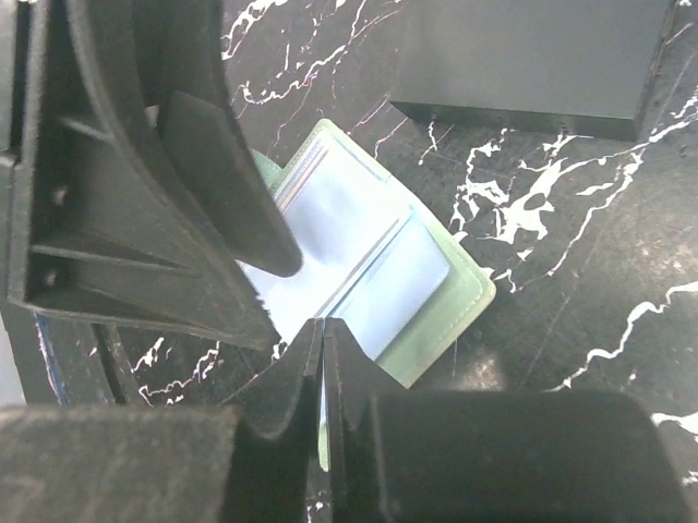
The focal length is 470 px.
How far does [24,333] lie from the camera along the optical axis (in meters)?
0.437

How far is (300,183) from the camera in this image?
0.248m

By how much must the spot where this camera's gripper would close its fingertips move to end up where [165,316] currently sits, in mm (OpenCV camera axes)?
(-49, 0, 11)

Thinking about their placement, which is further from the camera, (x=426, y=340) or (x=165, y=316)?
(x=426, y=340)

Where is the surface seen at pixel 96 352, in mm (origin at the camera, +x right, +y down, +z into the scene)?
(-208, 75, 378)

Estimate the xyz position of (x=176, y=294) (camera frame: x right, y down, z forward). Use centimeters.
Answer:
(-5.8, 1.1, 15.6)

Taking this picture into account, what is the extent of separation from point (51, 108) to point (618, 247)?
0.642 ft

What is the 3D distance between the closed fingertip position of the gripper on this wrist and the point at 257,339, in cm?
2.6

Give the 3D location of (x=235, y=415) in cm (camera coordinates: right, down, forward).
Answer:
(-0.8, 1.1, 3.3)

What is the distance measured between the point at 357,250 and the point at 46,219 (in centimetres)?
13.1

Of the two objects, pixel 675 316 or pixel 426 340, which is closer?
pixel 675 316

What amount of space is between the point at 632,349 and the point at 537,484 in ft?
0.586

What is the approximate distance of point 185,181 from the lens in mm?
194

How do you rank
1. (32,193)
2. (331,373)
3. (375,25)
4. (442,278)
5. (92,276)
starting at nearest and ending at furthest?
(331,373)
(32,193)
(92,276)
(442,278)
(375,25)

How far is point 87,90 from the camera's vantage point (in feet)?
0.372

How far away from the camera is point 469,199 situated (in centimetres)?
21.9

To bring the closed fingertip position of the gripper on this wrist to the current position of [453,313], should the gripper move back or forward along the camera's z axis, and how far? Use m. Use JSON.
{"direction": "forward", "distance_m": 0.063}

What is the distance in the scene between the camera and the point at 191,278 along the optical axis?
153mm

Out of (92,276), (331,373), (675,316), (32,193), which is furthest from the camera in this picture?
(675,316)

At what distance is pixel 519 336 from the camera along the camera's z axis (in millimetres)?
202

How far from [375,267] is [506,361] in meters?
0.070

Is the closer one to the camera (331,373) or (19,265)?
(331,373)

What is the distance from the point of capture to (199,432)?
0.032 meters

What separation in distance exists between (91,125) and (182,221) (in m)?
0.036

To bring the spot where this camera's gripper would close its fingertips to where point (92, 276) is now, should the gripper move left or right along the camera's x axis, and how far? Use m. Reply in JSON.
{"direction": "left", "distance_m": 0.071}

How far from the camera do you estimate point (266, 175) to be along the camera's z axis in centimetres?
27.3

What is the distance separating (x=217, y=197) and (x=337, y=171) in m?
0.065
